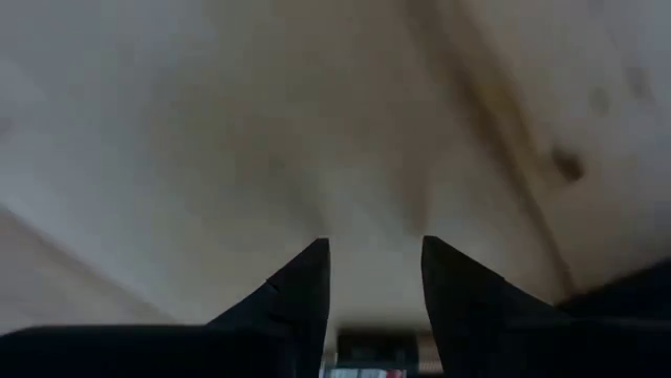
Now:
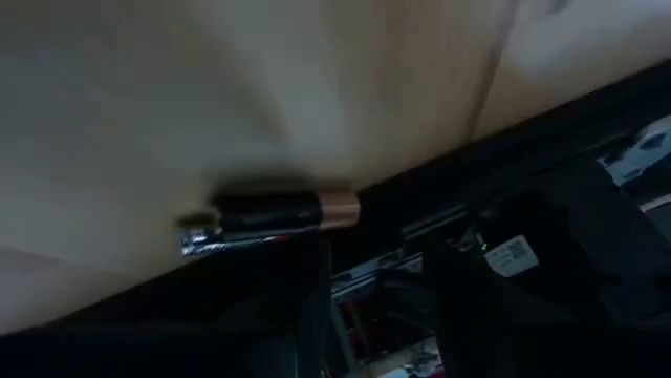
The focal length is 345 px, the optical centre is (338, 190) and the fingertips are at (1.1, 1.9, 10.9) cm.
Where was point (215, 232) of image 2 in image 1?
[337, 358]
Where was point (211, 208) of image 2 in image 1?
[338, 340]
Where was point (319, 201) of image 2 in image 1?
[416, 344]
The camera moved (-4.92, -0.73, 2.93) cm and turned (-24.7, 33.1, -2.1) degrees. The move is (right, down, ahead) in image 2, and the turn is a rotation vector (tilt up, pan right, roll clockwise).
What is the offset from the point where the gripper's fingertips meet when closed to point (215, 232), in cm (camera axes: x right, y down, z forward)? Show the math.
In image 1: (337, 358)
Lens distortion: small
With the camera's turn undone = (337, 358) rotated by (24.7, -33.1, 2.1) degrees = (118, 204)
Disparity in x = 118 - 215 = -97 px
Pixels from centre = 118 - 338 = -220 px
Depth = (focal length · move right - pixels from centre · move ahead) / disparity = (345 · (-4.92) - (-220) · 2.93) / (-97) = (-1697.4 - (-644.6)) / (-97) = -1052.8 / (-97) = 10.9 cm
Right of the camera = (x - centre x) · depth / focal length = (215 - 338) · 10.9 / 345 = -3.9 cm
Down from the camera = (y - centre y) · depth / focal length = (232 - 190) · 10.9 / 345 = 1.3 cm
Offset = (right, down, depth) - fingertips = (-3.9, 1.3, 10.9) - (1.1, 1.9, 10.9) = (-5.0, -0.6, 0.0) cm
Would closing now pinch that exact spot? maybe
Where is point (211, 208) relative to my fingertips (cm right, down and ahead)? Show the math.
In image 1: (338, 340)
Lens distortion: small
With the camera's turn undone = (338, 340) rotated by (24.7, -33.1, 2.1) degrees = (117, 187)
Disparity in x = 117 - 211 = -94 px
Pixels from centre = 117 - 338 = -221 px
Depth = (focal length · move right - pixels from centre · move ahead) / disparity = (345 · (-4.92) - (-221) · 2.93) / (-94) = (-1697.4 - (-647.53)) / (-94) = -1049.87 / (-94) = 11.2 cm
Right of the camera = (x - centre x) · depth / focal length = (211 - 338) · 11.2 / 345 = -4.1 cm
Down from the camera = (y - centre y) · depth / focal length = (208 - 190) · 11.2 / 345 = 0.6 cm
Offset = (right, down, depth) - fingertips = (-4.1, 0.6, 11.2) - (1.1, 1.9, 10.9) = (-5.2, -1.3, 0.3) cm
Would closing now pinch that exact spot? no
